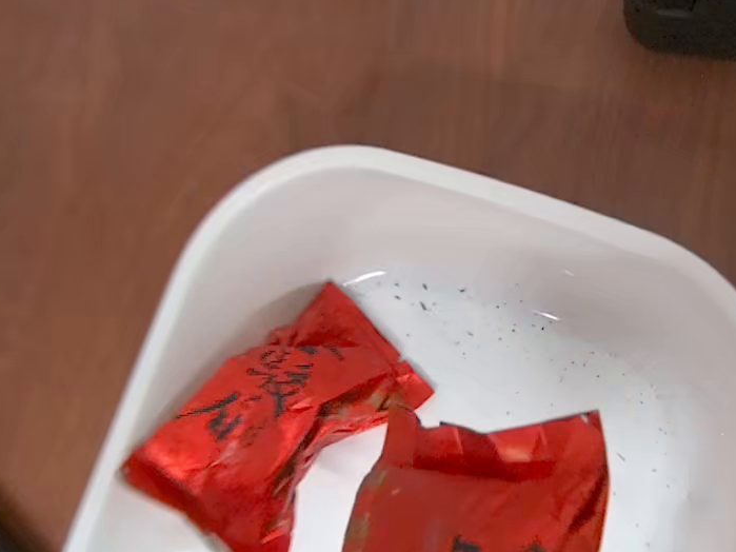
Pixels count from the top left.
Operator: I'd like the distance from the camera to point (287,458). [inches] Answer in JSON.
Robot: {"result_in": 8.3}
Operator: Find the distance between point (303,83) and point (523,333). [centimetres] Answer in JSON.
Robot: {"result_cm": 12.4}
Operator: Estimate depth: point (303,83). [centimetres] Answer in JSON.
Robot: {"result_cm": 28.1}
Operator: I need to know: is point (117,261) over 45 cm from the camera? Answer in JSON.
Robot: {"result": false}
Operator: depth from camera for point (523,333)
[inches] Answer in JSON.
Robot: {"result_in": 9.0}
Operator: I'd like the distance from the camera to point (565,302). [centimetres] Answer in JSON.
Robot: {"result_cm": 20.8}
